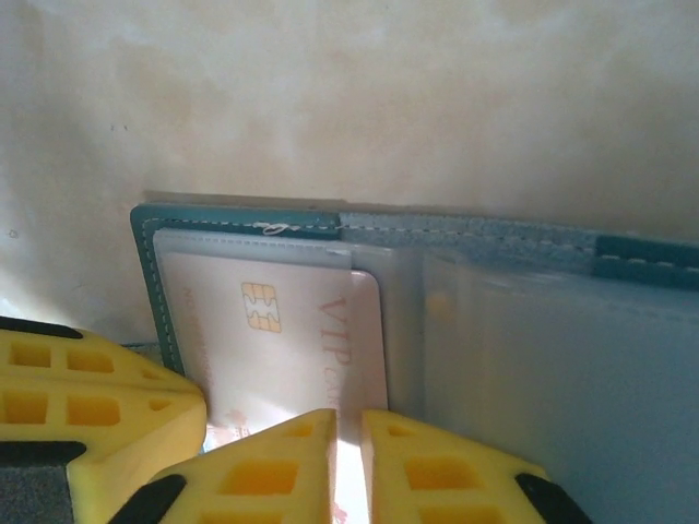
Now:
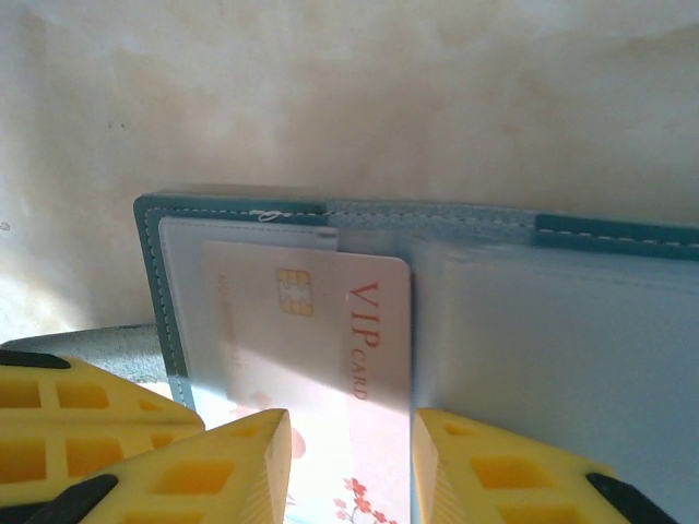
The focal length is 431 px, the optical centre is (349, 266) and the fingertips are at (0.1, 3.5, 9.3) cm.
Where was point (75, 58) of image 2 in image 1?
[74, 51]
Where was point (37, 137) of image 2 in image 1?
[38, 139]
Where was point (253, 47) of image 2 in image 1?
[268, 31]
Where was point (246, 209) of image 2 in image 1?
[249, 221]
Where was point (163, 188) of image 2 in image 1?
[164, 197]
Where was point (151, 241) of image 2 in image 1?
[150, 255]
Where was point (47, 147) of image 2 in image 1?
[48, 150]
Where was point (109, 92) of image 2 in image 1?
[110, 89]
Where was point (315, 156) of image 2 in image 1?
[338, 162]
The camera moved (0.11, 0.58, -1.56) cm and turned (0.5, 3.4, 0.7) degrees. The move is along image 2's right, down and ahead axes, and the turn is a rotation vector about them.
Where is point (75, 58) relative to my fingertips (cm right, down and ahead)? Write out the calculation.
Match in image 1: (74, 51)
Lens distortion: small
With the camera's turn undone = (74, 51) rotated by (-0.5, -3.4, -0.7) degrees = (35, 51)
Disparity in x = 35 - 75 = -40 px
Pixels from centre = 35 - 349 = -314 px
Depth = (focal length × move right - pixels from centre × move ahead) / disparity = (431 × 0.11 - (-314) × (-1.56)) / (-40) = (47.41 - 489.84) / (-40) = -442.43 / (-40) = 11.1 cm
Right of the camera = (x - centre x) × depth / focal length = (75 - 349) × 11.1 / 431 = -7.1 cm
Down from the camera = (y - centre y) × depth / focal length = (58 - 266) × 11.1 / 431 = -5.4 cm
From the fingertips = (right, down, depth) - fingertips = (-7.1, -5.4, 11.1) - (0.1, 3.5, 9.3) = (-7.2, -8.9, 1.8) cm
If I closed now, would that point be between the fingertips? no
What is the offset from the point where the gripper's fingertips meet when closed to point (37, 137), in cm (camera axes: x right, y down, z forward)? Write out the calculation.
Match in image 1: (38, 139)
Lens distortion: small
With the camera's turn undone = (38, 139) rotated by (-0.5, -3.4, -0.7) degrees = (-3, 141)
Disparity in x = -3 - 37 = -40 px
Pixels from centre = -3 - 349 = -352 px
Depth = (focal length × move right - pixels from centre × move ahead) / disparity = (431 × 0.11 - (-352) × (-1.56)) / (-40) = (47.41 - 549.12) / (-40) = -501.71 / (-40) = 12.5 cm
Right of the camera ≈ -9.2 cm
Down from the camera ≈ -3.8 cm
From the fingertips = (right, down, depth) - fingertips = (-9.2, -3.8, 12.5) - (0.1, 3.5, 9.3) = (-9.3, -7.3, 3.2) cm
If I closed now, would that point be between the fingertips? no
